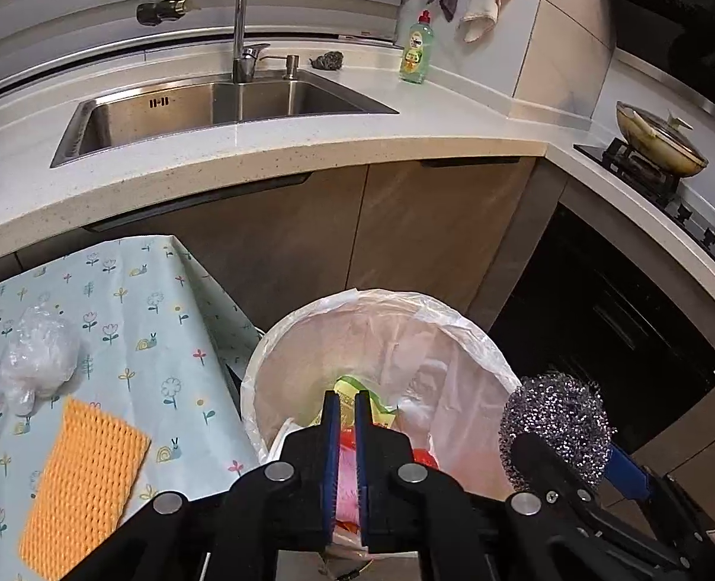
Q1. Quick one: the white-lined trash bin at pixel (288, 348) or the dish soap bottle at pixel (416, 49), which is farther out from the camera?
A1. The dish soap bottle

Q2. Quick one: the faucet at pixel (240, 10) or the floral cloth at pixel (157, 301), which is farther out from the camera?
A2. The faucet

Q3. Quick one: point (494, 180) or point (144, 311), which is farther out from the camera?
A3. Point (494, 180)

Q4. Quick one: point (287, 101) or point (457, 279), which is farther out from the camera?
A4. Point (457, 279)

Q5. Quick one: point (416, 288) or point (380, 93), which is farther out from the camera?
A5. Point (416, 288)

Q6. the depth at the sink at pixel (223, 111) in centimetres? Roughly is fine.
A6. 75 centimetres

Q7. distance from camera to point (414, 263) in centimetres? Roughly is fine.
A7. 78 centimetres

